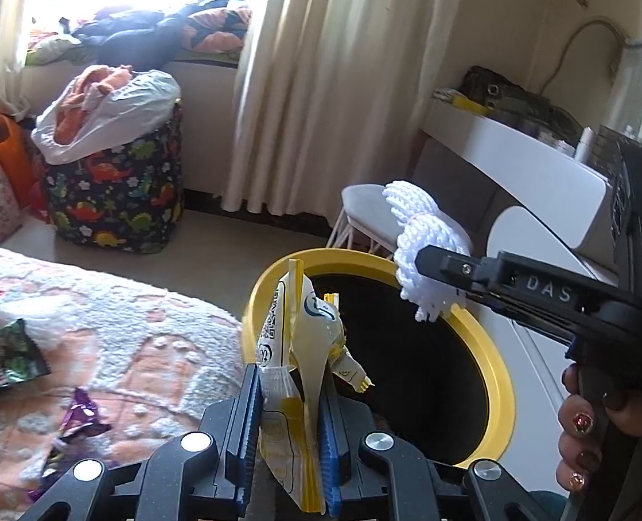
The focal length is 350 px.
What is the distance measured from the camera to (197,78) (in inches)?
45.14

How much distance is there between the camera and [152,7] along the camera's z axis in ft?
3.628

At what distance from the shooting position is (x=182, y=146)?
4.142ft

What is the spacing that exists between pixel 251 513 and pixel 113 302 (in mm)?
213

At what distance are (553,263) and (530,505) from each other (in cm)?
61.8

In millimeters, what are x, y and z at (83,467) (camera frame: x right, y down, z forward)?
(-49, 43, 52)

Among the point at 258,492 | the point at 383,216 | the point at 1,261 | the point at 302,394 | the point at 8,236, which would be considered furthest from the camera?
the point at 8,236

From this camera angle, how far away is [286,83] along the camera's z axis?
1077 mm

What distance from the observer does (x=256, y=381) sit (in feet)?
0.314

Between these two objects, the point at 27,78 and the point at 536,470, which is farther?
the point at 27,78

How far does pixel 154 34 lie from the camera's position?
100.0cm

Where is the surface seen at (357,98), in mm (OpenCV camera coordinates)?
(139, -576, 1163)

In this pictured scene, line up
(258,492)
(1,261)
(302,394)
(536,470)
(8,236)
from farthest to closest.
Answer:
(8,236)
(536,470)
(1,261)
(258,492)
(302,394)

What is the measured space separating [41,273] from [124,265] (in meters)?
0.868

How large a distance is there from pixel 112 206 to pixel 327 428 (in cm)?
111.0

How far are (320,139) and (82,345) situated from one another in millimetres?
1158

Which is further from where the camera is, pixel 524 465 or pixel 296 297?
pixel 524 465

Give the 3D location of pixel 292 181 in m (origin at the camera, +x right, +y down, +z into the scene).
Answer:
(-0.103, -0.296, 1.295)

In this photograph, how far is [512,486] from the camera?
5.7 centimetres

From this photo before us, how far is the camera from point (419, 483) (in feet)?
0.199

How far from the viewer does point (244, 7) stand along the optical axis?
108.6 centimetres

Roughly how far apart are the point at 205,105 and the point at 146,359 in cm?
119.7

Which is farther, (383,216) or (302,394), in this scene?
(383,216)
